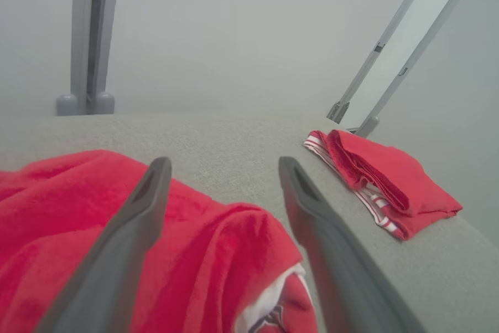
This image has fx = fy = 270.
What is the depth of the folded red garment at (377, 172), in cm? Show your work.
True size: about 16.7 cm
Edges: (335, 129), (429, 225)
Apparent size = sqrt((429 - 335)^2 + (225 - 129)^2) = 134 px
Depth = focal length * true size / apparent size = 270 * 16.7 / 134 = 33.6 cm
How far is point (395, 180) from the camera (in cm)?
34.9
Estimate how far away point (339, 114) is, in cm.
113.4
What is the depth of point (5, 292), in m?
0.099
